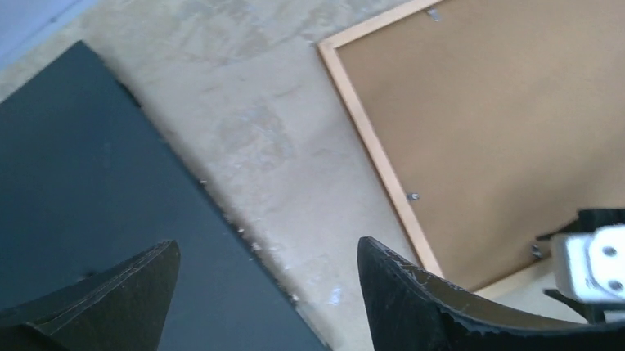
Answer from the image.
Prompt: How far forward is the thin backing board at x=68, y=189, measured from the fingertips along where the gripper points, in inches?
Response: 6.4

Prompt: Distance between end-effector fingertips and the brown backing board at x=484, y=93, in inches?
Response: 14.5

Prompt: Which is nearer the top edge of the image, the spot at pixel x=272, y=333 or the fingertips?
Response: the fingertips

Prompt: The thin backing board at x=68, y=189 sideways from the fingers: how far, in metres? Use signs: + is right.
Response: -0.221

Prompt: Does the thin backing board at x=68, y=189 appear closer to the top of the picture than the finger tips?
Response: yes

